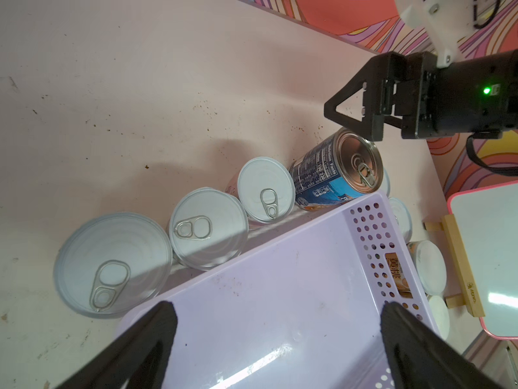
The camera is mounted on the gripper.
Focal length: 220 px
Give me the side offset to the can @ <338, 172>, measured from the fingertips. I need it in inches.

right by 2.8

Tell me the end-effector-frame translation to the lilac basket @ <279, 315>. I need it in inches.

right by 0.1, down by 6.9 and forward by 4.8

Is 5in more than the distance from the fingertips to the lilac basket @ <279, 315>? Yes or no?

No.

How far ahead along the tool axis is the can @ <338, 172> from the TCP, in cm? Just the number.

17.2

